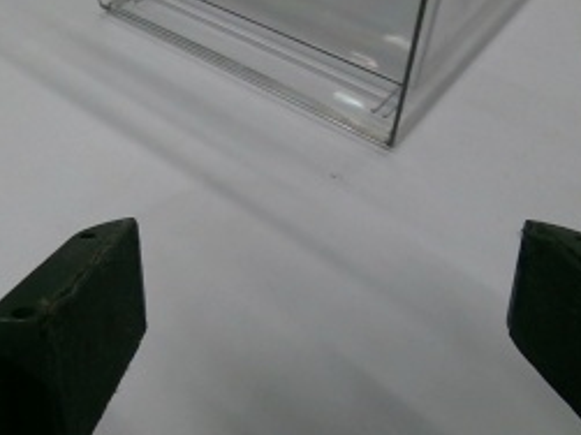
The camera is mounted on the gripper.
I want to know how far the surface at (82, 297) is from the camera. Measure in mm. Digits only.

72

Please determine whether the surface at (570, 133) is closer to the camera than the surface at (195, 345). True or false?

false

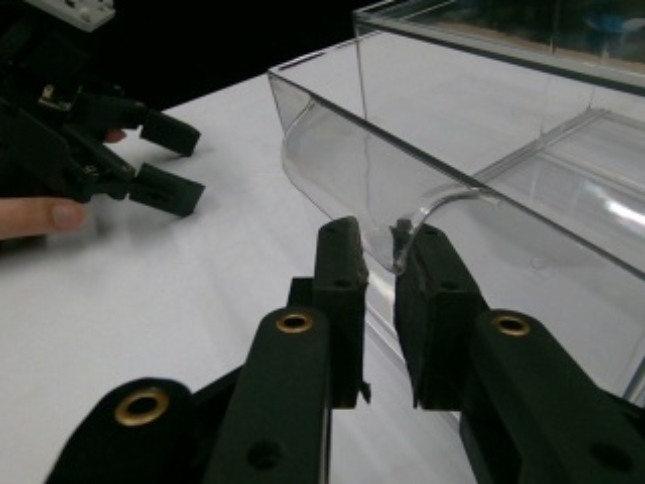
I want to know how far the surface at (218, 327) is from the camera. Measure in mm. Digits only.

215

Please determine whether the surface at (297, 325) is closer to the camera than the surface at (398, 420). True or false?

true

